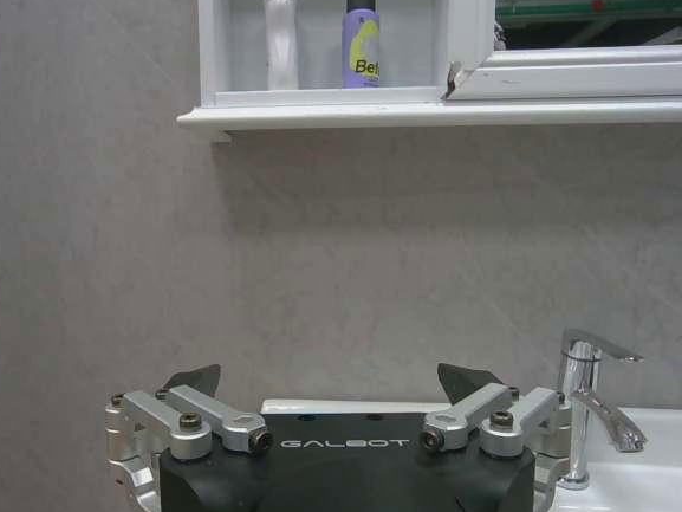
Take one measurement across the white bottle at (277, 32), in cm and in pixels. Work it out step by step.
Physical span ≈ 3.5 cm
Endpoints: (267, 33), (296, 32)
Span in the image = √((296 - 267)² + (33 - 32)²) = 29 px
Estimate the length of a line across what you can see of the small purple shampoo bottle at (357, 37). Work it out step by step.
Physical span ≈ 4.1 cm
Endpoints: (343, 37), (378, 37)
Span in the image = 378 - 343 = 35 px
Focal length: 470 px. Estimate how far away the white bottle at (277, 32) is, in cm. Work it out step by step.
Distance = focal length × physical span / span in the image = 470 × 3.5 / 29 = 56.7 cm
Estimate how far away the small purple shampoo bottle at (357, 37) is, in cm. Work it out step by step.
Distance = focal length × physical span / span in the image = 470 × 4.1 / 35 = 55.1 cm
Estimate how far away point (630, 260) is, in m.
0.60
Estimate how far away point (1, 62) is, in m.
0.64
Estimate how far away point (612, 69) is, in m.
0.47
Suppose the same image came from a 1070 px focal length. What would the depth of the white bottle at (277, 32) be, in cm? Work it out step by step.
Distance = focal length × physical span / span in the image = 1070 × 3.5 / 29 = 129.1 cm
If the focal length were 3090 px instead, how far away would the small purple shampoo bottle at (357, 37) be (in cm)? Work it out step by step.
Distance = focal length × physical span / span in the image = 3090 × 4.1 / 35 = 362.0 cm
